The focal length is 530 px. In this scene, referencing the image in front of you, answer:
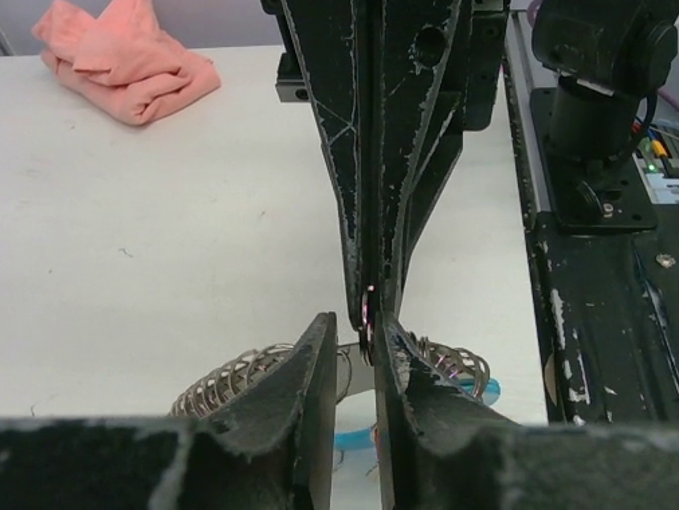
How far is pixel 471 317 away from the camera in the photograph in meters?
0.336

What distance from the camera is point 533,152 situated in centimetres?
44.2

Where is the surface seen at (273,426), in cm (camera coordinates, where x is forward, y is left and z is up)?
(7.3, 0.9, -2.4)

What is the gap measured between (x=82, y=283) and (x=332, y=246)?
0.191 metres

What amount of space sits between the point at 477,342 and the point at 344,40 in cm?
23.8

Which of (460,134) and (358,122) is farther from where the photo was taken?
(460,134)

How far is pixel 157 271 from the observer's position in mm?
400

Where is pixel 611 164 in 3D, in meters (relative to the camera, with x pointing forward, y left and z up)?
(0.400, -0.213, 0.071)

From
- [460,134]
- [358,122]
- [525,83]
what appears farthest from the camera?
[525,83]

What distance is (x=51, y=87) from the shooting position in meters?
0.646

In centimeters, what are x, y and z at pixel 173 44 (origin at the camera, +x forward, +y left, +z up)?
(66.4, 20.8, 26.4)

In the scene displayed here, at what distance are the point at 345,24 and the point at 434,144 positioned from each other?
0.047 meters

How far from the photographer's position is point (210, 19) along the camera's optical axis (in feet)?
2.306

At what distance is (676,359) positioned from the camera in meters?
0.291

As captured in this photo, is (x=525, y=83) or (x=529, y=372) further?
(x=525, y=83)

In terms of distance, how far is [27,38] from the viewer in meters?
0.771

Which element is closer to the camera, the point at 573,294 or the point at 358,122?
the point at 358,122

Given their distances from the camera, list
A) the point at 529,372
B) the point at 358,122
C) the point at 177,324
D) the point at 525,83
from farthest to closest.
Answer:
the point at 525,83, the point at 177,324, the point at 529,372, the point at 358,122

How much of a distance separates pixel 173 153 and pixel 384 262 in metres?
0.417

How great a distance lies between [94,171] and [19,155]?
10.4 centimetres

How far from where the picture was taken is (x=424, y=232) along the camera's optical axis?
396 mm

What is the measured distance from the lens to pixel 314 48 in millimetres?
129

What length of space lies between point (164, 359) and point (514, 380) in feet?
0.720
